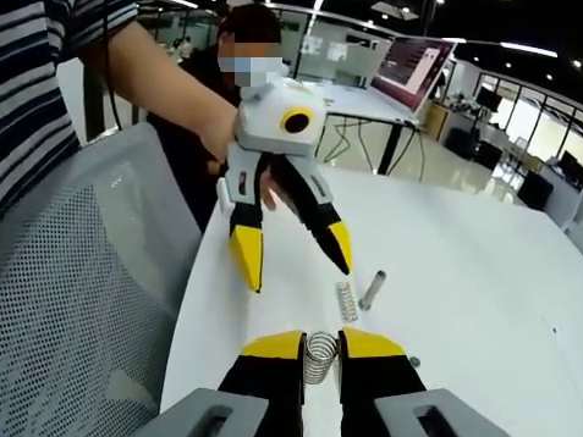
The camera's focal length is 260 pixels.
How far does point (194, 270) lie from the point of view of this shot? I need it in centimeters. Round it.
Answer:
30 cm
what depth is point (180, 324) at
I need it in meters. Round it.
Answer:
0.24 m
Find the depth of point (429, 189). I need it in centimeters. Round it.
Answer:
62 cm
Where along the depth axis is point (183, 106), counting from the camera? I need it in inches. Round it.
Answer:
10 in
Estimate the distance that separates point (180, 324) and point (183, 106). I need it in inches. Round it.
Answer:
9 in
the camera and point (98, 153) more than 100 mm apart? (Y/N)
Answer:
Y
